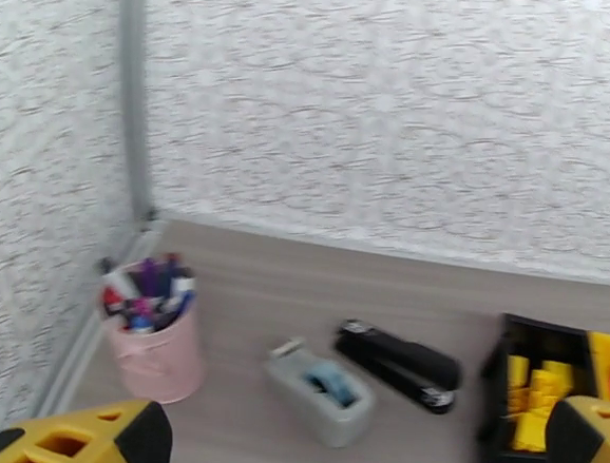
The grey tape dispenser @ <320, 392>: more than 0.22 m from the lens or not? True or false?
true
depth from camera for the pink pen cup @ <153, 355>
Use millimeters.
361 mm, roughly.
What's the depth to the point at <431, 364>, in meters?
It's about 0.422 m away.
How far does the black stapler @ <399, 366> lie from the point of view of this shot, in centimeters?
It's 44.7 cm away.
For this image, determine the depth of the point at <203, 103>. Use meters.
Roughly 0.589 m.
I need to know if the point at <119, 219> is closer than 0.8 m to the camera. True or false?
true
